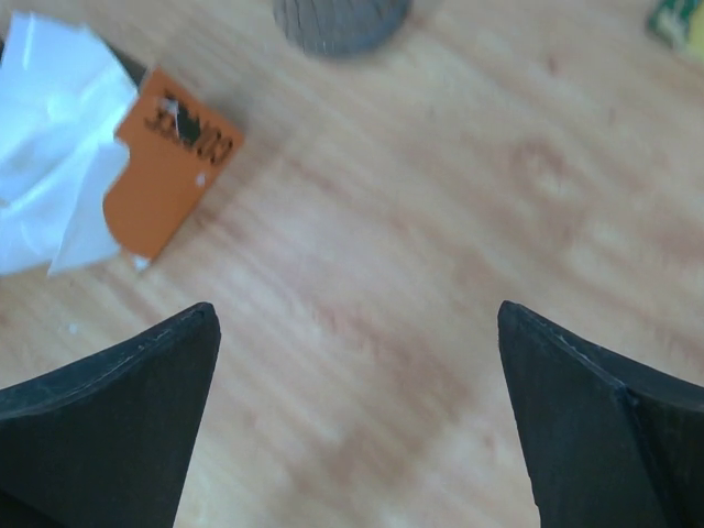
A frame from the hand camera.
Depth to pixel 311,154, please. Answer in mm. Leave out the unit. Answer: 375
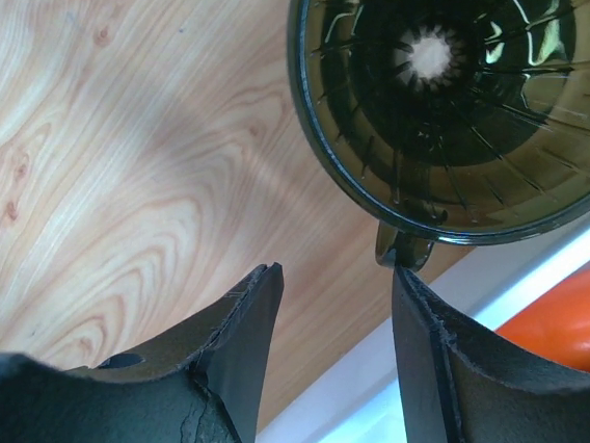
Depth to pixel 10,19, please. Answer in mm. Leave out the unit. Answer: 199
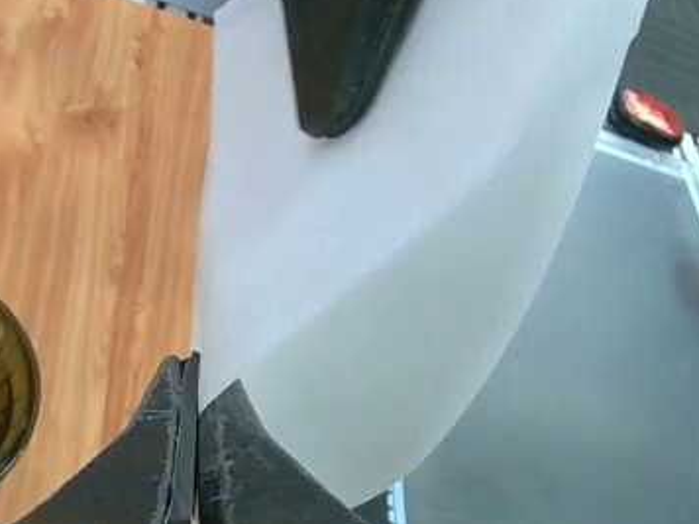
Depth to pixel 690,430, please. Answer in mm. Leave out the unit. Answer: 743
